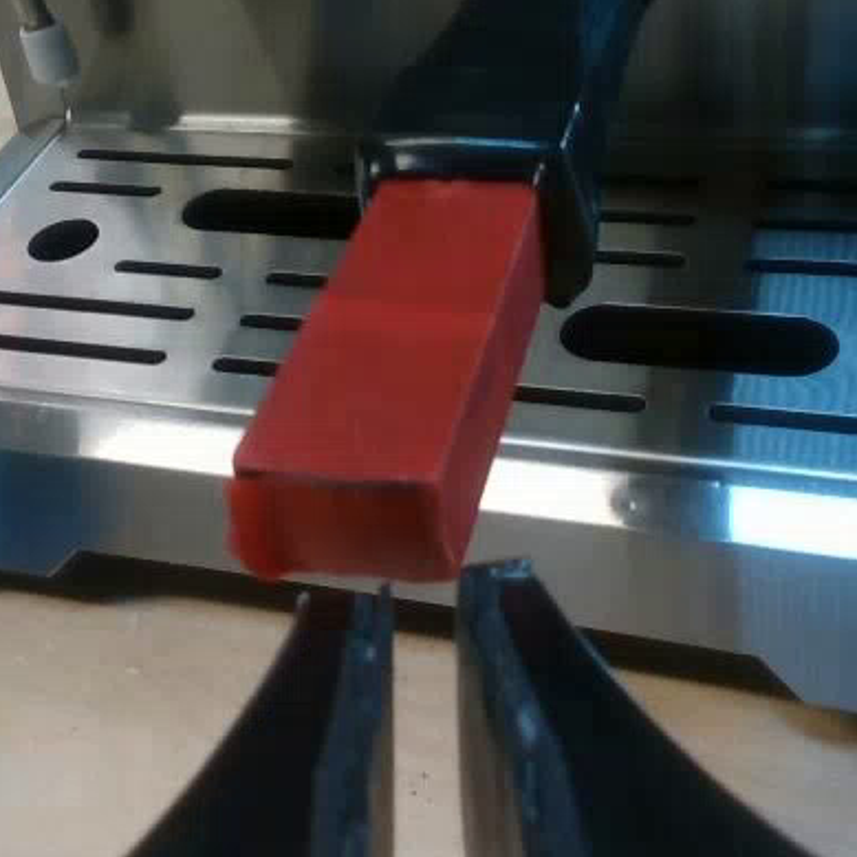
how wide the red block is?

23 millimetres.

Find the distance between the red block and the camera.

125 millimetres.

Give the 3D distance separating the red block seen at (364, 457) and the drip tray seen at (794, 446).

152 millimetres.

